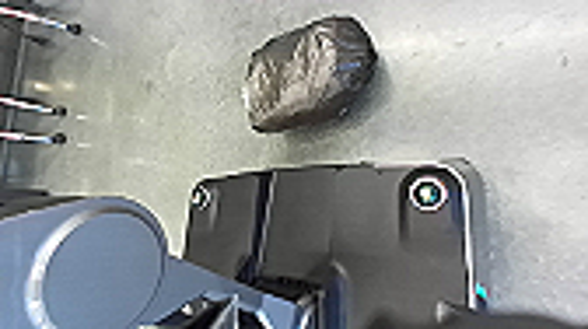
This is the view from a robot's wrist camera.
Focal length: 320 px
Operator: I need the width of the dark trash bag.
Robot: 348 mm.
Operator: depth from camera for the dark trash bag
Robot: 758 mm.
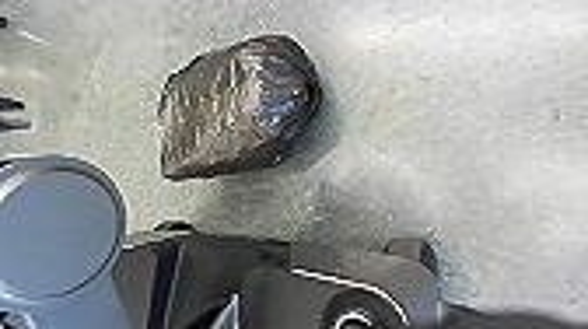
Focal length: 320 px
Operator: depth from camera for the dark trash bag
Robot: 561 mm.
